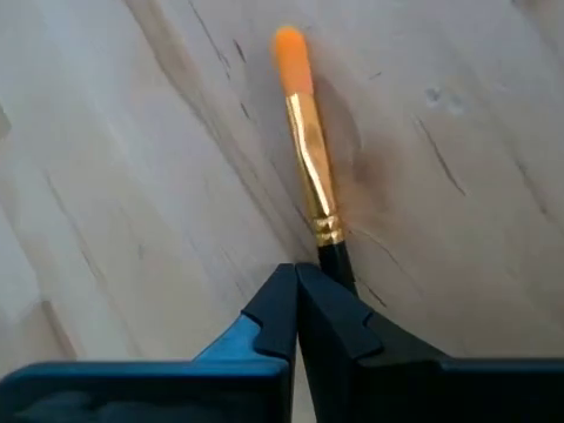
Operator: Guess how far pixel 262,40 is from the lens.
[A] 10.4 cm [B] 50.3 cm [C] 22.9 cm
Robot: [A]
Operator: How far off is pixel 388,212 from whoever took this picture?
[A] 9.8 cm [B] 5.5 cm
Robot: [A]
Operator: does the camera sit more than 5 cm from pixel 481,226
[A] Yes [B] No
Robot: [A]
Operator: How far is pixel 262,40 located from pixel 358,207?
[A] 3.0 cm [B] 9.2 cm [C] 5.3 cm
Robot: [C]
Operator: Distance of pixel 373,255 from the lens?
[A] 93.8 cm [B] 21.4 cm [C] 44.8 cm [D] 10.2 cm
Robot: [D]
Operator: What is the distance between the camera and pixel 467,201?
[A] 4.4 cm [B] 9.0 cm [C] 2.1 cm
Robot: [B]
